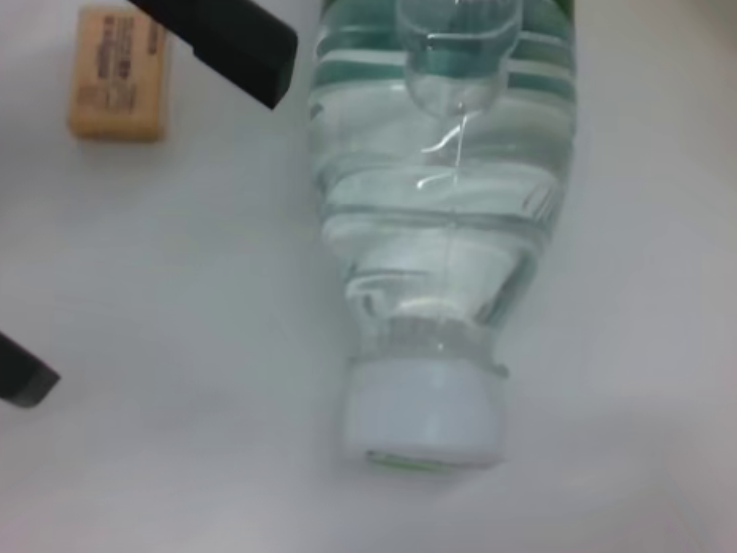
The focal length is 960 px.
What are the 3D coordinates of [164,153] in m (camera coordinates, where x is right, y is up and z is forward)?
(-0.052, 0.031, 0.247)

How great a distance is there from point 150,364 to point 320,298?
0.043 meters

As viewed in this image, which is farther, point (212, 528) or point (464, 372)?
point (212, 528)

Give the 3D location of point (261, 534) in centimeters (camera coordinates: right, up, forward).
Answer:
(-2.4, -5.7, 21.7)

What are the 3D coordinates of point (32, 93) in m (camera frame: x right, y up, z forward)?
(-0.087, 0.048, 0.251)

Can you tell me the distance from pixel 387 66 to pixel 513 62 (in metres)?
0.026

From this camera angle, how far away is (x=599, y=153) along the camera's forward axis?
25.3 cm

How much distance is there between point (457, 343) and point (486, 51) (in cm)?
6.0

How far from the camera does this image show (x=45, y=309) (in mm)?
232

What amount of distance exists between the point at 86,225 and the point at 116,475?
0.062 metres

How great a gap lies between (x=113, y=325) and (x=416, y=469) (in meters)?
0.079

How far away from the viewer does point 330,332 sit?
0.233 metres

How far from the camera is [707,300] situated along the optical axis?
9.49 inches

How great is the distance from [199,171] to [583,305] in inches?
4.02

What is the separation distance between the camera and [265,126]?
0.251 m

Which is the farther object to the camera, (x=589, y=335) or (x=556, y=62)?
(x=589, y=335)

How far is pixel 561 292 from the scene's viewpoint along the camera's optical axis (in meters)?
0.240

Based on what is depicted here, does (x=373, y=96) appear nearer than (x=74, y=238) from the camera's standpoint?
Yes

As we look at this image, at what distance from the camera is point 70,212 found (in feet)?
0.788

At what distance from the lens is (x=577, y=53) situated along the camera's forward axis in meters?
0.264

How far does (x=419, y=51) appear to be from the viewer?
0.198 metres
